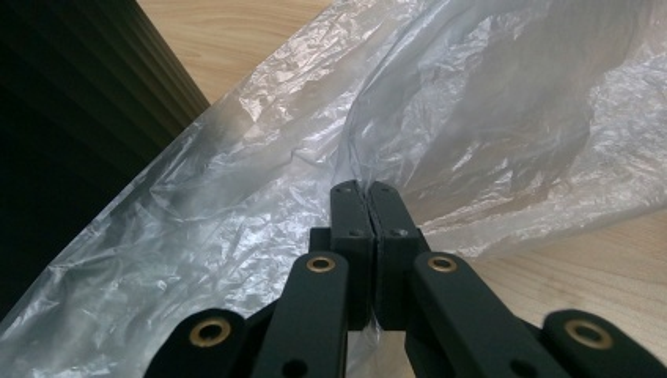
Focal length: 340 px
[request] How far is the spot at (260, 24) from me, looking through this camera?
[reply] 39cm.
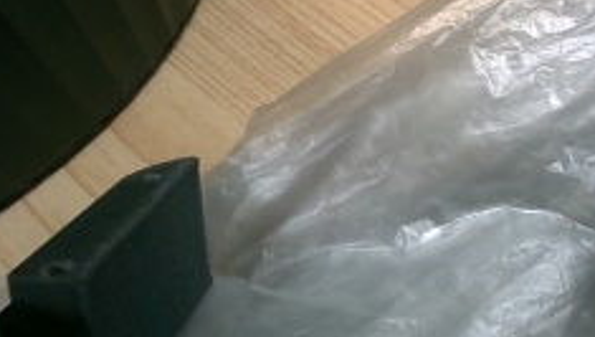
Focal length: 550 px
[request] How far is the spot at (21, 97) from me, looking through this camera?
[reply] 10cm.
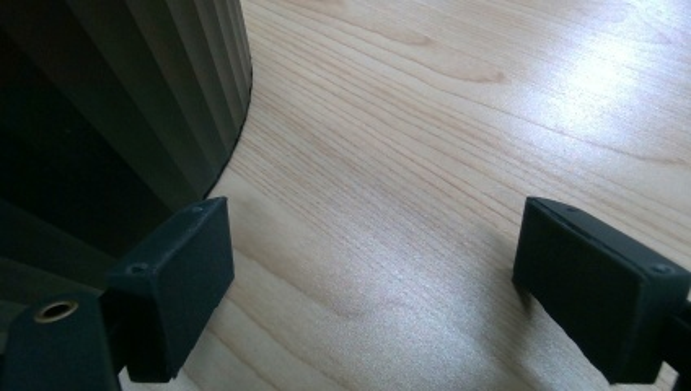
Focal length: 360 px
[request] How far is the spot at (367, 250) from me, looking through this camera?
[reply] 10cm.
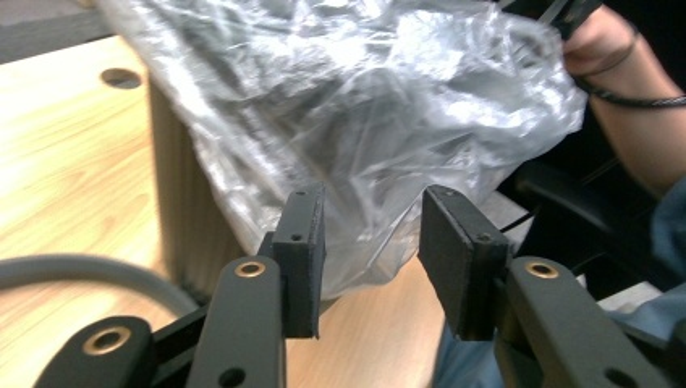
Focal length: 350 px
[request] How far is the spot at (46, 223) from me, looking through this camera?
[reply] 31cm.
